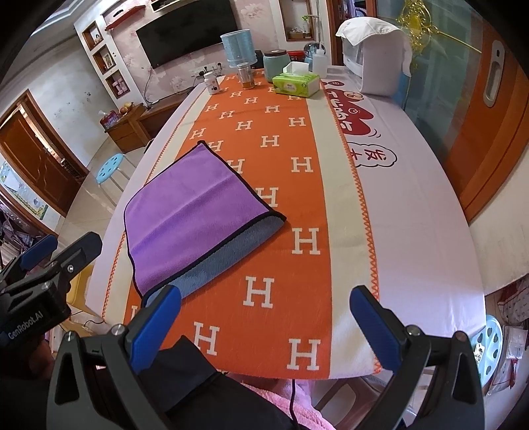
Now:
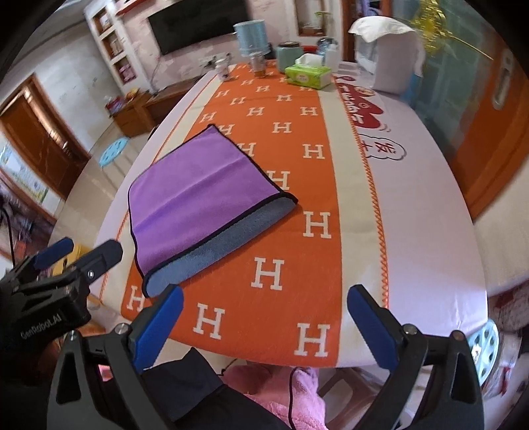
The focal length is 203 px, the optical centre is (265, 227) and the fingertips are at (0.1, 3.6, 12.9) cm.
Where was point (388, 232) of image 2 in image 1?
[378, 244]
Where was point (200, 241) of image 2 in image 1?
[193, 262]
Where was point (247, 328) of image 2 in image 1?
[241, 345]
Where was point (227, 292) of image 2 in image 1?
[221, 310]
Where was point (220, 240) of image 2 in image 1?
[211, 261]
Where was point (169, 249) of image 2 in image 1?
[164, 271]
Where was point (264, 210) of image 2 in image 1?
[253, 230]
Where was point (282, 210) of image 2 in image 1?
[271, 229]
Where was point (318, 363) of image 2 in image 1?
[310, 375]
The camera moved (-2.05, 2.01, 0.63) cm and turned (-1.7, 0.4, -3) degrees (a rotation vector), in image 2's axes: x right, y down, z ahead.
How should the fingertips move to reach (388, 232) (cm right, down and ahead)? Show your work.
Same point in image 1: (378, 244)
Lens distortion: too large to triangulate
Depth by eye ≈ 28.8 cm
Right of the camera ≈ 20.1 cm
Down from the camera ≈ 0.7 cm
Offset = (right, down, depth) - fingertips = (20.1, 0.7, 28.8) - (0.1, 3.6, 12.9) = (20.0, -2.9, 15.9) cm
Would the fingertips close on that exact spot? no
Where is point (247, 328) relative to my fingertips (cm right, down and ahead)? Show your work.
Same point in image 1: (241, 345)
Lens distortion: too large to triangulate
Depth by eye ≈ 25.4 cm
Right of the camera ≈ -2.4 cm
Down from the camera ≈ 13.9 cm
Offset = (right, down, depth) - fingertips = (-2.4, 13.9, 25.4) - (0.1, 3.6, 12.9) = (-2.5, 10.3, 12.5) cm
Would the fingertips close on that exact spot? no
